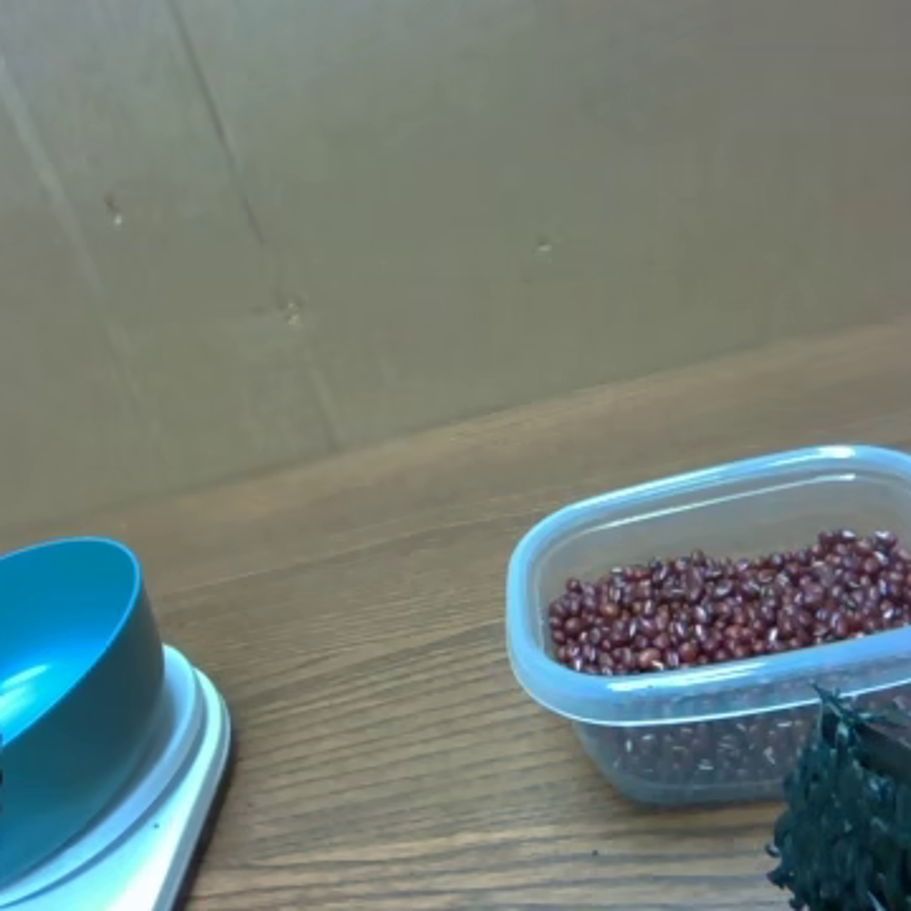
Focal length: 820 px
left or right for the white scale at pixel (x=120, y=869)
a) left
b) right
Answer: a
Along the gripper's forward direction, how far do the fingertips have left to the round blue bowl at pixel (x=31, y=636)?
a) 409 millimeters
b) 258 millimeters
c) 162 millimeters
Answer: b
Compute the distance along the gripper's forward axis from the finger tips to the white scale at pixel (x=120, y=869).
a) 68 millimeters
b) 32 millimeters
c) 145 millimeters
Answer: c
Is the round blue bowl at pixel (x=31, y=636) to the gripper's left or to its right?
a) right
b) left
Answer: b
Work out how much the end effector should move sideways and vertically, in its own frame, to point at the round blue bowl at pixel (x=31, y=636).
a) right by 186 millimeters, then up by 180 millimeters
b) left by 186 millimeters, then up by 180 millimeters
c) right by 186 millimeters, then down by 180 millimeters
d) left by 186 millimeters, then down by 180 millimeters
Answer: d
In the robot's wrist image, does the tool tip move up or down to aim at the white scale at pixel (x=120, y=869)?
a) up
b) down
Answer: b
